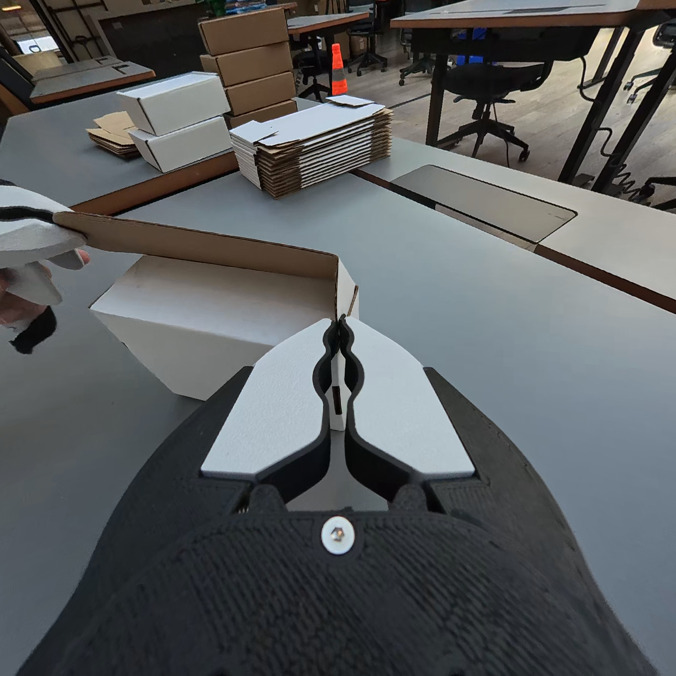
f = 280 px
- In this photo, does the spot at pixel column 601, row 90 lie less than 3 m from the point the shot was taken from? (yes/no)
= Yes.
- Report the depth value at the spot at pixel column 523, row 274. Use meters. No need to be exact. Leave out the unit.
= 0.31
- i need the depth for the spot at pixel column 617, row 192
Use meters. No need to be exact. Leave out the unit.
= 1.63
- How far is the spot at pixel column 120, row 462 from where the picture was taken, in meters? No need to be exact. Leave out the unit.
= 0.22
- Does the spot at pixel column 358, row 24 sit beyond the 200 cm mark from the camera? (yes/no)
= Yes.
